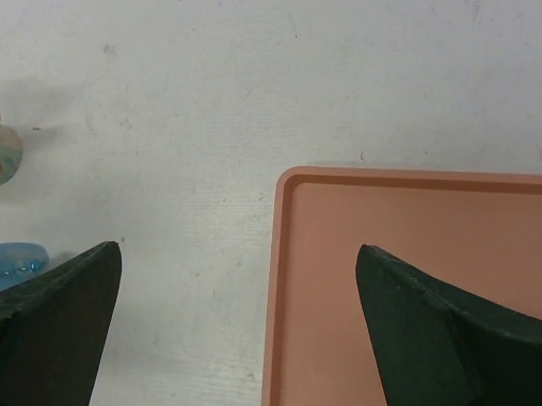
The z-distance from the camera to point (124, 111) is 455 mm.
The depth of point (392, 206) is 357 mm.
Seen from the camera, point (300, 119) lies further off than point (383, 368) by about 280 mm.
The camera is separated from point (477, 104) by 368 mm.
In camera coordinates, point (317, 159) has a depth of 395 mm.
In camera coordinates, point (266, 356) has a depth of 348 mm.
